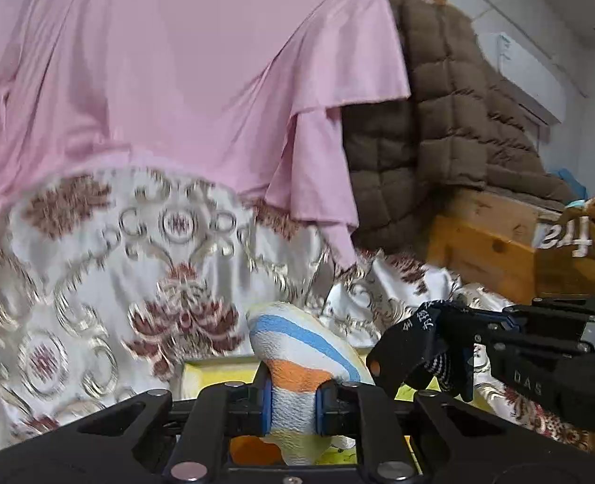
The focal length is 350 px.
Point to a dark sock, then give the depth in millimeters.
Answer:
[421, 351], 223 millimeters

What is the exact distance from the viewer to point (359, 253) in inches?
28.79

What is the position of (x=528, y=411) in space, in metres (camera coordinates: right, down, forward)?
(0.285, 0.195, 0.322)

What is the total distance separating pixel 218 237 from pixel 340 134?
1.207ft

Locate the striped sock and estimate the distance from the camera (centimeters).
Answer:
(303, 351), 12.8 centimeters

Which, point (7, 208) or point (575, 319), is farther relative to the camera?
point (7, 208)

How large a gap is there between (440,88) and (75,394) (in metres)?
0.792

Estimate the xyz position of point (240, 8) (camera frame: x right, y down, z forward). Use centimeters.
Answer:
(-15.5, -66.4, 82.5)

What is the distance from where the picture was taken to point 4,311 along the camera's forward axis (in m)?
0.327

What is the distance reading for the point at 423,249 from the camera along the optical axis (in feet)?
2.397

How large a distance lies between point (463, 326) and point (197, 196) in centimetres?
49.4

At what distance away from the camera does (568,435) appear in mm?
276

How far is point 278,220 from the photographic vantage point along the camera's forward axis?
634 millimetres

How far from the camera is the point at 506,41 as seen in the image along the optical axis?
118.3 cm

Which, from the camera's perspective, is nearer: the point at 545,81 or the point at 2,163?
the point at 2,163

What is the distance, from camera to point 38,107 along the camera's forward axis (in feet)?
2.165

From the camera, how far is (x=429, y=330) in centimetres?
22.7

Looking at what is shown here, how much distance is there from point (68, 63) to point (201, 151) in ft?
1.492

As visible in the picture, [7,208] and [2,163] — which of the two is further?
[2,163]
